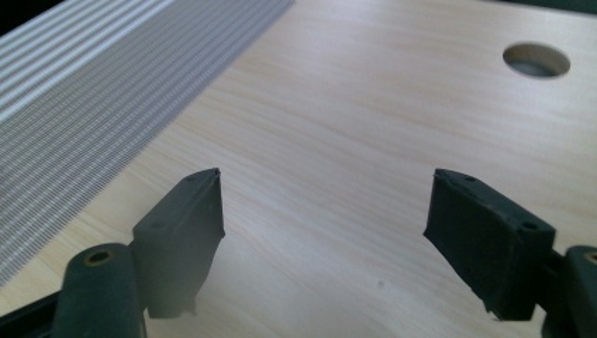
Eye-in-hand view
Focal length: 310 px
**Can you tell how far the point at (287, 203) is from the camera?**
That's 20.2 cm.

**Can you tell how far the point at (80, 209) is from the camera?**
That's 21.6 cm.

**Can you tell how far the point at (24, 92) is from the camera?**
That's 30.2 cm.

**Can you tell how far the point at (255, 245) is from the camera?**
That's 18.8 cm.

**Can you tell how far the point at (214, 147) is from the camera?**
That's 23.7 cm.

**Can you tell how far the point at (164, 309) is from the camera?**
That's 7.0 cm.

